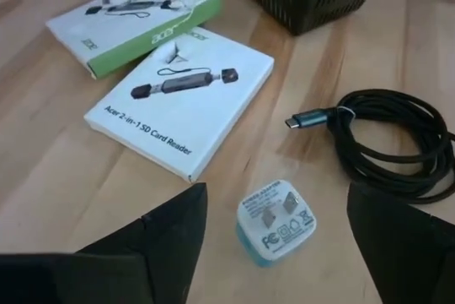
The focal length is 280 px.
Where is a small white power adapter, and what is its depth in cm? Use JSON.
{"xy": [276, 225], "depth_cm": 13.1}
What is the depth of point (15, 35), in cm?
22.9
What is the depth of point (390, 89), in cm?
23.0
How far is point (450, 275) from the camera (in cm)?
5.9
